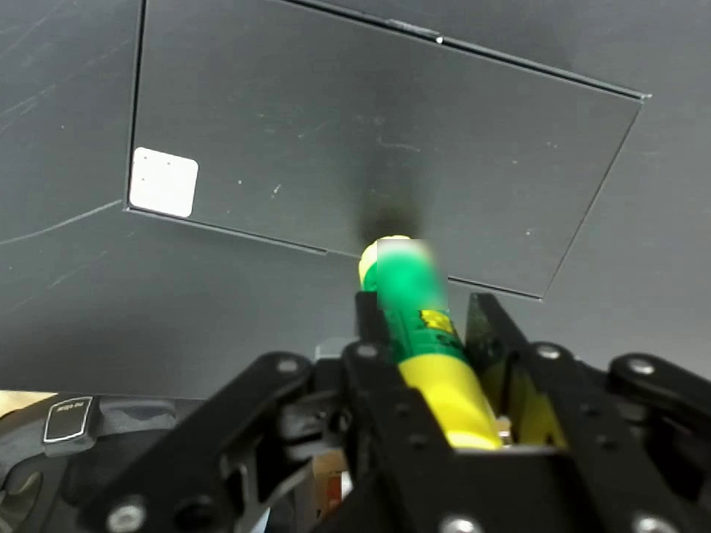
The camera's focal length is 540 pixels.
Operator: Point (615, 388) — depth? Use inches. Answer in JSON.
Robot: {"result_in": 4.8}
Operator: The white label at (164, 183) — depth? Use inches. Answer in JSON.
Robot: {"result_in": 8.9}
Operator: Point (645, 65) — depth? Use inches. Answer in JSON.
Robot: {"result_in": 11.5}
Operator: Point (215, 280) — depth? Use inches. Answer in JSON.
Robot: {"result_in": 13.2}
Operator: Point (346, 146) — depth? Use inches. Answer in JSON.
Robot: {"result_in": 8.8}
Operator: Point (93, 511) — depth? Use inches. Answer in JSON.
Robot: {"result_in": 3.1}
